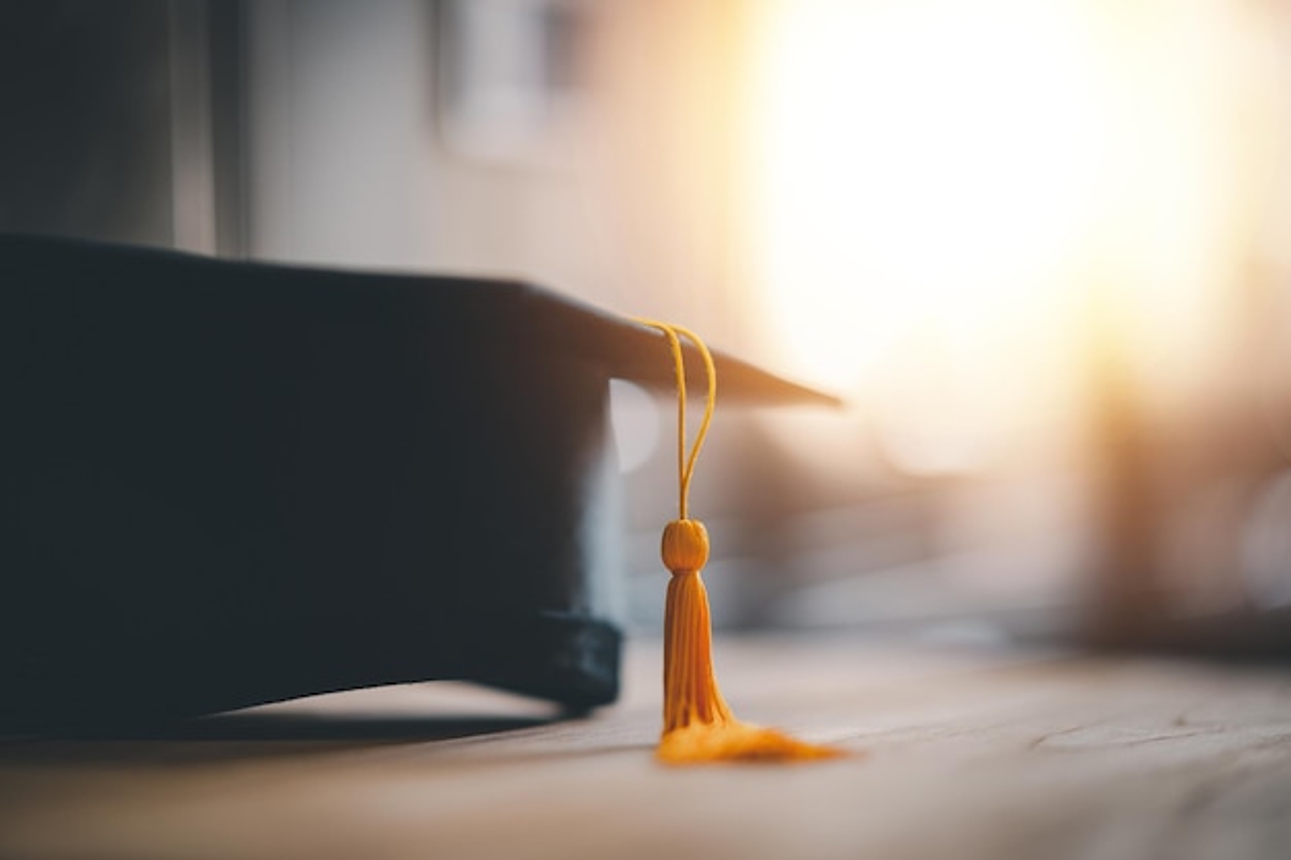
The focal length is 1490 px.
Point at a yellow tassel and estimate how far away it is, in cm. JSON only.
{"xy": [693, 625], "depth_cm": 38.0}
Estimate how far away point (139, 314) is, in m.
0.367
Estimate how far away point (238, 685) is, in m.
0.369
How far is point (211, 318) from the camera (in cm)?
37.2
